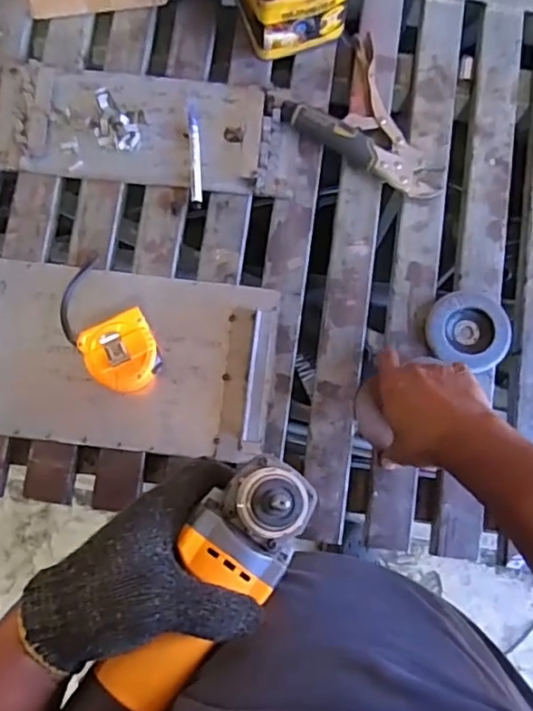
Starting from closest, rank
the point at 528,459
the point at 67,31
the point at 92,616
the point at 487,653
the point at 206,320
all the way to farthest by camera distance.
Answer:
1. the point at 92,616
2. the point at 487,653
3. the point at 528,459
4. the point at 206,320
5. the point at 67,31

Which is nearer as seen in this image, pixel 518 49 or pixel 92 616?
pixel 92 616

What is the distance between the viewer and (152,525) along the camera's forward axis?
35.2cm

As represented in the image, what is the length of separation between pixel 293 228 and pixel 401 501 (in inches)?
13.27

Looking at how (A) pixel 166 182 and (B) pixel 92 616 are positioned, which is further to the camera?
(A) pixel 166 182

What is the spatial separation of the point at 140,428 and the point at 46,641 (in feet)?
1.118

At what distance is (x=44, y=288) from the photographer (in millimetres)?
676

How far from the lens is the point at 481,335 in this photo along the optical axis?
0.691m

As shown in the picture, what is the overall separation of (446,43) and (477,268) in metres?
0.285

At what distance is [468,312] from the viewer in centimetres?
69.5

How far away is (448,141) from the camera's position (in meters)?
0.741

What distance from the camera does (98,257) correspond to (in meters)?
0.695

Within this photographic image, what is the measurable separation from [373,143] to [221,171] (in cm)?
17.9

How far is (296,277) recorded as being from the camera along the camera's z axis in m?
0.700

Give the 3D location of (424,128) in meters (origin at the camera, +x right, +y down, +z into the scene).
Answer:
(0.189, -0.270, 0.749)

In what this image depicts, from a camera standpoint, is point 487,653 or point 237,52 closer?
point 487,653

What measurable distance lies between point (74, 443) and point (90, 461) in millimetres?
31

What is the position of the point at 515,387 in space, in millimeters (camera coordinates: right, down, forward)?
(286, 39, 691)

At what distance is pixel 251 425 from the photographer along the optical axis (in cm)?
65.3

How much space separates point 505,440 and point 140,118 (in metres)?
0.547

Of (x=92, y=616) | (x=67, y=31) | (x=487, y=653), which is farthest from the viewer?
(x=67, y=31)

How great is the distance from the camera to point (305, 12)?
0.700 meters

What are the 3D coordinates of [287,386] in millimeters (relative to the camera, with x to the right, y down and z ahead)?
(24, 37, 676)
